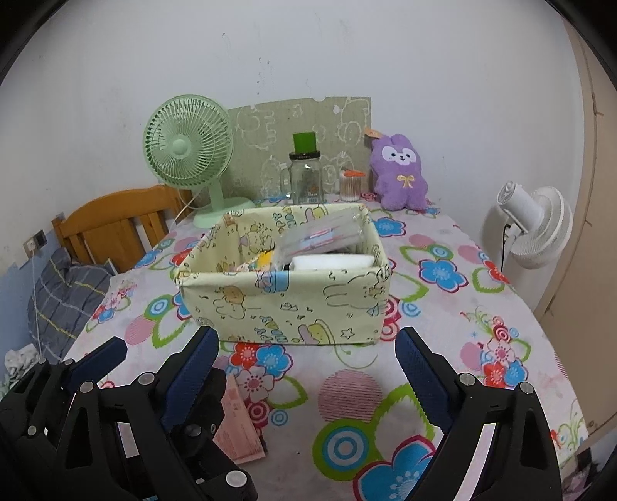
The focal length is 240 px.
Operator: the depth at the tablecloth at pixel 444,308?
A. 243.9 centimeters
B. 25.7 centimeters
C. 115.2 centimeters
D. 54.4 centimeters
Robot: B. 25.7 centimeters
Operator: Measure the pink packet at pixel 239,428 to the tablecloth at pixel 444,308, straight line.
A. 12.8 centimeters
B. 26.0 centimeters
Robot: B. 26.0 centimeters
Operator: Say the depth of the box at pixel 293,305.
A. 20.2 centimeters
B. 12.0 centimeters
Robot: A. 20.2 centimeters
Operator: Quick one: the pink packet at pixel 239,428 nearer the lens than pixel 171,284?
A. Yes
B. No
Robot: A. Yes
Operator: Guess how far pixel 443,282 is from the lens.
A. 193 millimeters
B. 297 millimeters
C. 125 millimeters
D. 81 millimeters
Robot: B. 297 millimeters
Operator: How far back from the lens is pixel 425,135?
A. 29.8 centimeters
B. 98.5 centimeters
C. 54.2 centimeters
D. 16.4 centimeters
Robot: C. 54.2 centimeters
